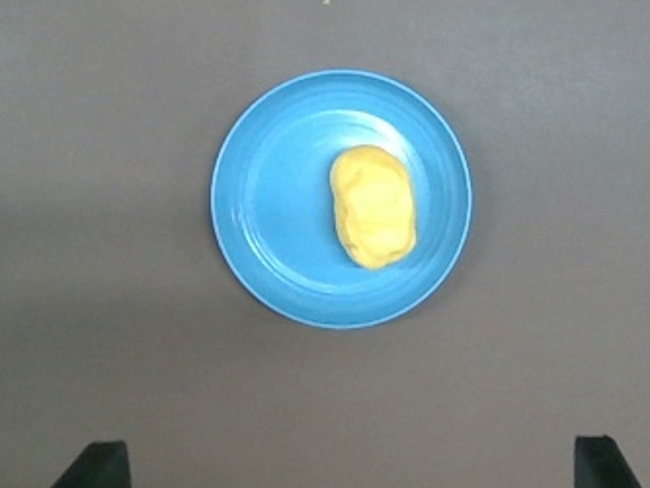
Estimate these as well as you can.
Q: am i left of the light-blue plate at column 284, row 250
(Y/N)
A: N.
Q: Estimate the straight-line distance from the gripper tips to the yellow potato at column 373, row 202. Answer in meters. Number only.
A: 0.387
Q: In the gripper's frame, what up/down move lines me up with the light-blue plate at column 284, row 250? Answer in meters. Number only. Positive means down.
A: 0.047
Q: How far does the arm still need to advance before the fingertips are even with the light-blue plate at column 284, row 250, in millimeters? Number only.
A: 425
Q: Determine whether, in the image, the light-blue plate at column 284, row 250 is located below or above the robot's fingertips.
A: Above.
